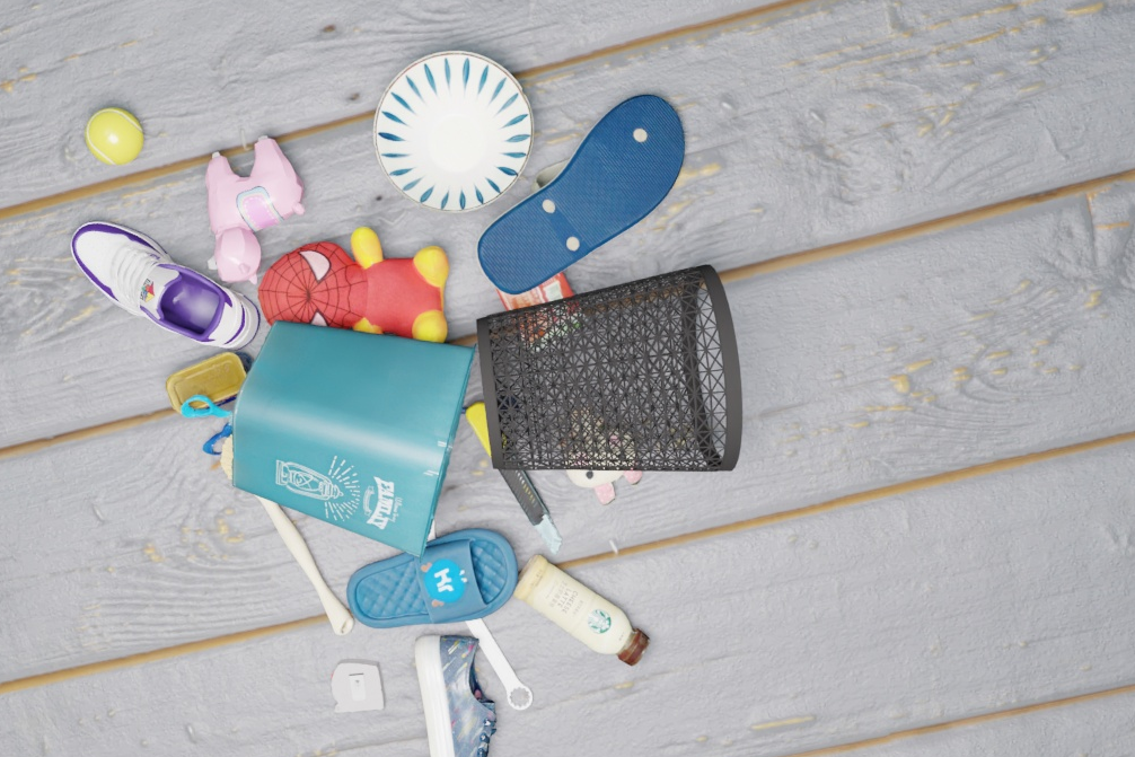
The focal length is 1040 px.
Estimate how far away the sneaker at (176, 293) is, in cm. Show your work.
Edges: (74, 235), (249, 342)
True span parallel to the image plane ≈ 23.5 cm
Apparent span = √((249 - 74)² + (342 - 235)²) = 205 px
Depth = focal length × true span / apparent span = 1040 × 23.5 / 205 = 119.2 cm
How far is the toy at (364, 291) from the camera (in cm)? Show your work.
Edges: (263, 275), (443, 295)
True span parallel to the image plane ≈ 20.6 cm
Apparent span = √((443 - 263)² + (295 - 275)²) = 181 px
Depth = focal length × true span / apparent span = 1040 × 20.6 / 181 = 118.4 cm
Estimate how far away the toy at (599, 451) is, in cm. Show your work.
Edges: (603, 418), (603, 504)
True span parallel to the image plane ≈ 9.8 cm
Apparent span = 504 - 418 = 86 px
Depth = focal length × true span / apparent span = 1040 × 9.8 / 86 = 118.5 cm
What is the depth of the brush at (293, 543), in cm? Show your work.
Edges: (222, 444), (351, 630)
True span parallel to the image plane ≈ 26.6 cm
Apparent span = √((351 - 222)² + (630 - 444)²) = 226 px
Depth = focal length × true span / apparent span = 1040 × 26.6 / 226 = 122.4 cm
